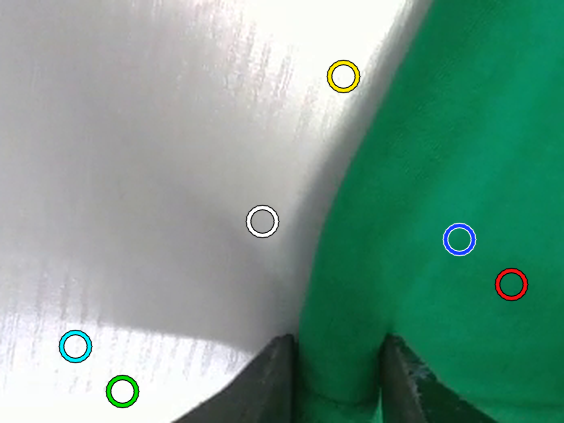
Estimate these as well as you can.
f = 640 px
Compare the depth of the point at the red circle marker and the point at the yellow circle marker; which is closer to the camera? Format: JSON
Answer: {"result": "point at the yellow circle marker"}
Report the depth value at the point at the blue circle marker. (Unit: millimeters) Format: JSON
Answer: {"result_mm": 145}
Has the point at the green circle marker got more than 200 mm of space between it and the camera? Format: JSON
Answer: {"result": false}
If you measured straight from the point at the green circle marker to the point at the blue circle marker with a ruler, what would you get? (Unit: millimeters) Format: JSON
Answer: {"result_mm": 84}
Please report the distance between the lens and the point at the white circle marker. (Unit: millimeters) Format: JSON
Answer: {"result_mm": 129}
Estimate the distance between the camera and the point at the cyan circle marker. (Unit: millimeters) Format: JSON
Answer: {"result_mm": 131}
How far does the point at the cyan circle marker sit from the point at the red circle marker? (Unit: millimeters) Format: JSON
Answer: {"result_mm": 104}
